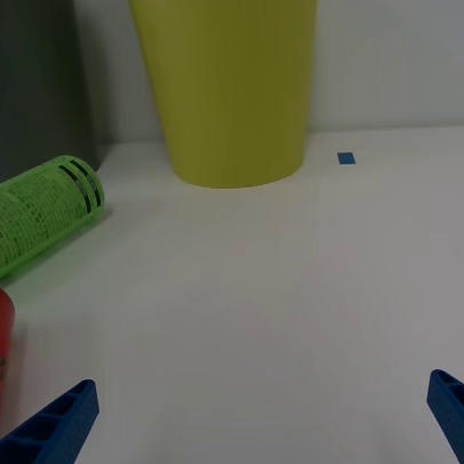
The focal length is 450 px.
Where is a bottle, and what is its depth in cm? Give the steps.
Location: (28, 215)
Edges: (11, 178), (53, 243)
Apparent span = sqrt((53 - 11)^2 + (243 - 178)^2) = 77 px
Physical span: about 6.2 cm
Depth = focal length * physical span / apparent span = 450 * 6.2 / 77 = 36.2 cm
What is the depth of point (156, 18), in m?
0.398
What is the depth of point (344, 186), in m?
0.472
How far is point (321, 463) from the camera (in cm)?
21.6
